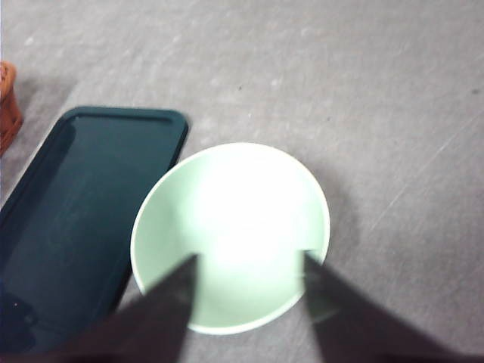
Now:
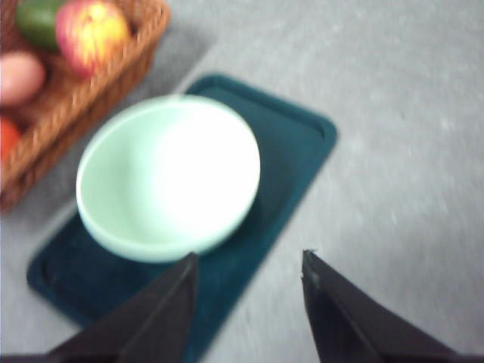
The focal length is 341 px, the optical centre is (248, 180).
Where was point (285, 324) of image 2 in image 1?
hidden
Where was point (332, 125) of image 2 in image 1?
[180, 115]
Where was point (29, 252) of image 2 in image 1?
out of view
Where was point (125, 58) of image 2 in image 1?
out of view
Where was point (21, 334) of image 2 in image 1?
out of view
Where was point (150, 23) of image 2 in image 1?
out of view
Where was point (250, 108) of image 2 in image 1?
[111, 125]
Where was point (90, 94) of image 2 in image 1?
out of view
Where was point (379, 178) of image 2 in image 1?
[228, 143]
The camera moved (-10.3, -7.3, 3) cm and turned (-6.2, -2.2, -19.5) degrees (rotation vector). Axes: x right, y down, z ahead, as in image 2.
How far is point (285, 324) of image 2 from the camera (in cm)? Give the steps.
Same point in image 1: hidden, so can't triangulate
Depth ≈ 25.2 cm
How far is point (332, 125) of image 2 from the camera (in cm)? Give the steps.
Same point in image 1: (180, 115)
Lens distortion: small
Without the rotation = (180, 115) rotated by (6.2, 2.2, 19.5) degrees = (224, 60)
Parallax in x = 224 − 332 = -108 px
Pixels from centre = 224 − 248 = -24 px
Depth = (focal length × move right − pixels from centre × move ahead) / parallax = (341 × (-10.3) − (-24) × 3) / (-108) = (-3512.3 − (-72)) / (-108) = -3440.3 / (-108) = 31.9 cm
